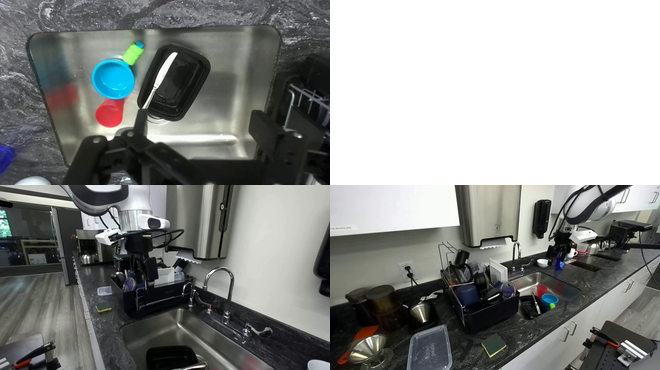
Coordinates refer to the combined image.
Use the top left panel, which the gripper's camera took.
Determine the physical width of the red cup at x=109, y=113. Roughly is fine.
=> Roughly 79 millimetres.
Please estimate how far the black tray at x=178, y=84 lies from the red cup at x=109, y=113. Roughly is fine.
=> I get 221 millimetres.
Straight-line distance, the knife at x=162, y=74 to the blue dish at x=113, y=78? Roughly is fine.
=> About 148 millimetres, straight-line.
